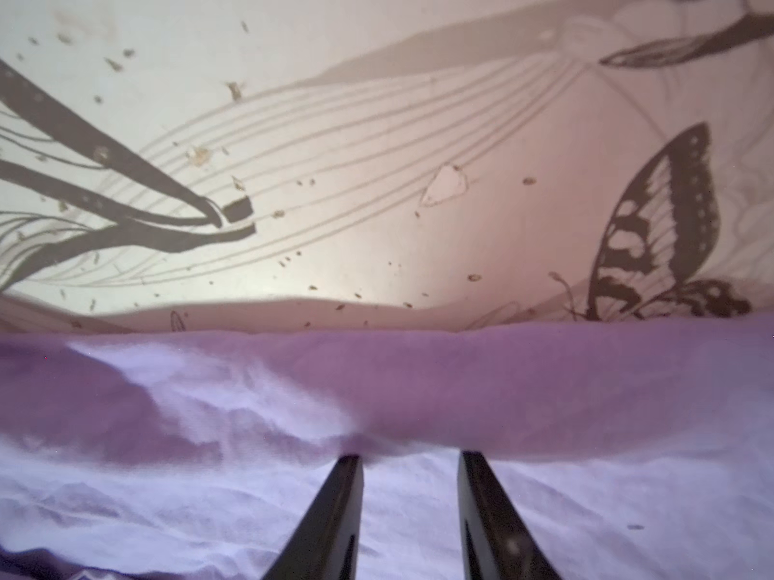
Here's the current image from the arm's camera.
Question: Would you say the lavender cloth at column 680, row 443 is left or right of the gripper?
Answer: right

